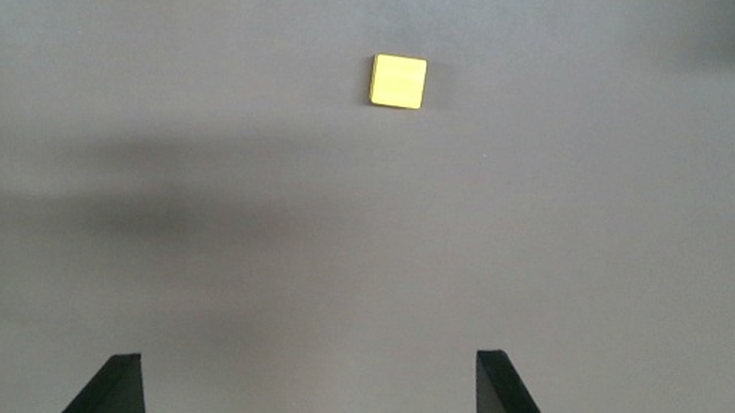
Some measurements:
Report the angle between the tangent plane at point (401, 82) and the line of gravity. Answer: 86 degrees
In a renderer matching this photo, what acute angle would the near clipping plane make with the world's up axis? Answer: 74 degrees
